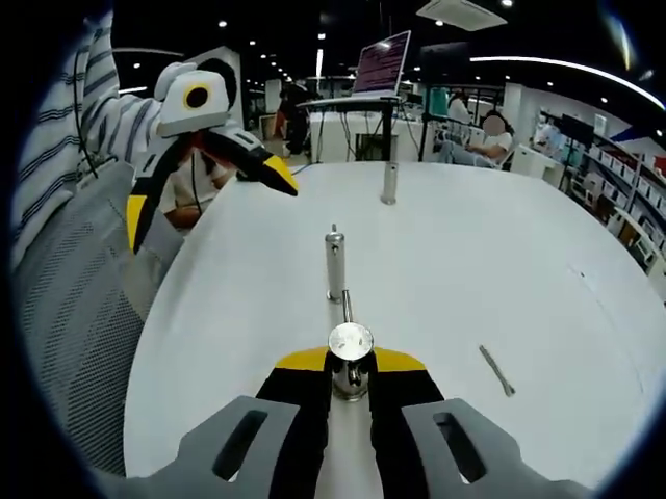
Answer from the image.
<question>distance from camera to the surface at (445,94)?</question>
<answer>That's 1281 millimetres.</answer>
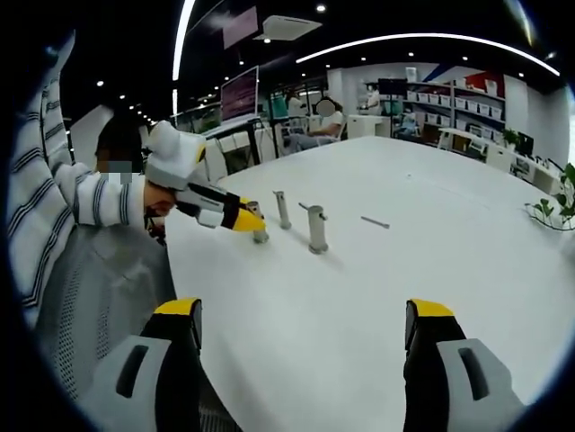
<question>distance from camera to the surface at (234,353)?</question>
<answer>That's 144 millimetres.</answer>
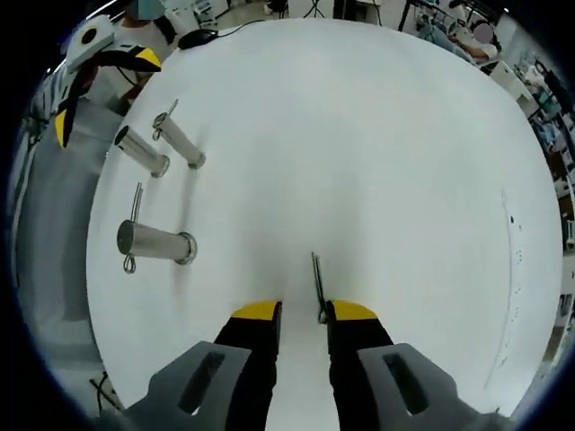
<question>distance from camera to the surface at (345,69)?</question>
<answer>That's 180 millimetres.</answer>
